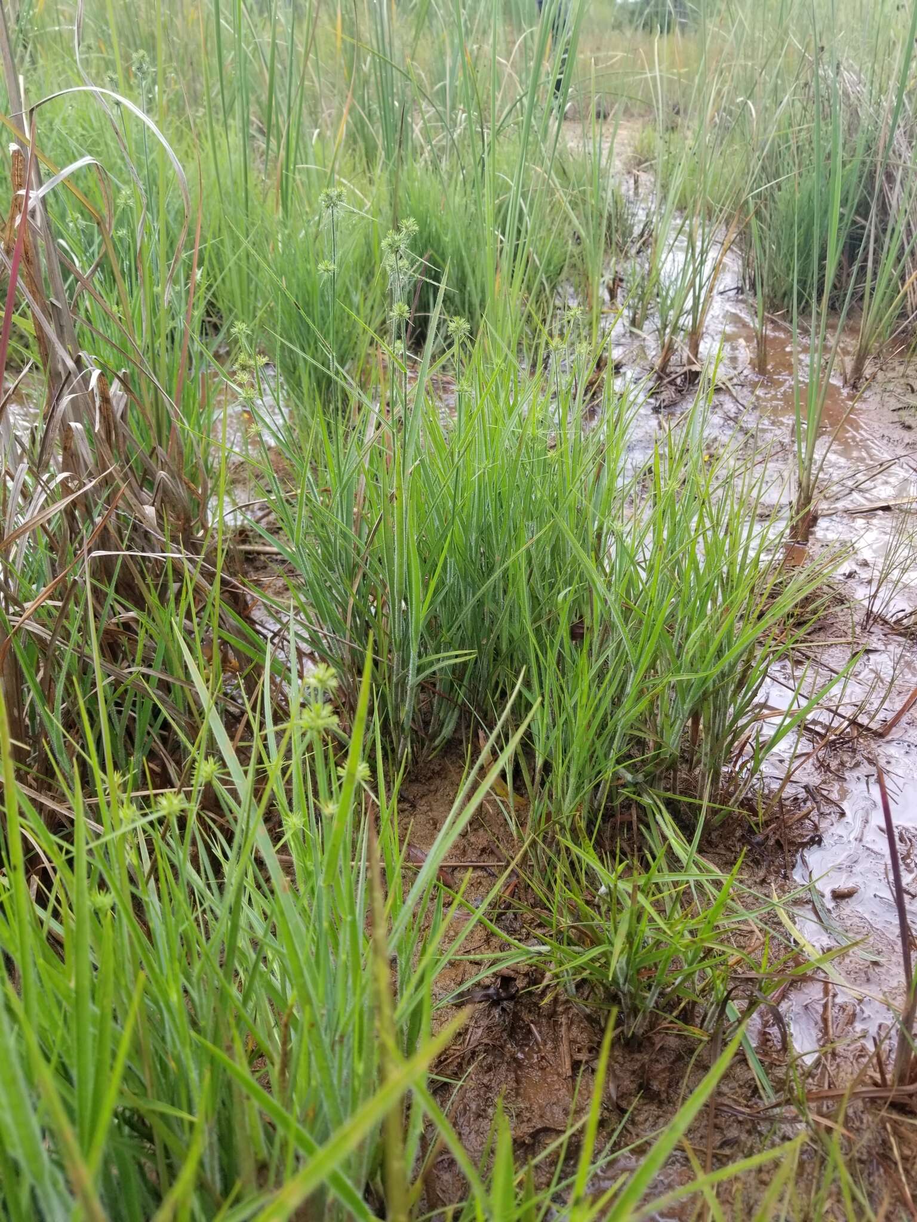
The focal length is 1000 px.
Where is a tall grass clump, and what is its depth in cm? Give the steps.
Location: (539, 573)
Edges: (285, 456), (765, 671)
Apparent span = √((765 − 285)² + (671 − 456)²) = 526 px
Real span ≈ 58.0 cm
Depth = focal length × real span / apparent span = 1000 × 58.0 / 526 = 110.3 cm
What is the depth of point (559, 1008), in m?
0.923
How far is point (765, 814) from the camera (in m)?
1.067
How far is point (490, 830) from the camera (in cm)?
104.0
